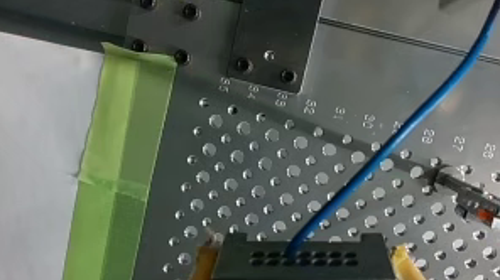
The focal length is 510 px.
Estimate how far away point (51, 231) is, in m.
0.366
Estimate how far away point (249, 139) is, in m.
0.344
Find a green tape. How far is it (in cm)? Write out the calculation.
Pixel: (137, 73)
Endpoints: (74, 210), (141, 222)
Span in the image = sqrt((141 - 74)^2 + (222 - 210)^2) = 68 px
True span ≈ 4.9 cm
Distance = focal length * true span / span in the image = 510 * 4.9 / 68 = 36.8 cm
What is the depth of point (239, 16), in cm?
33.2
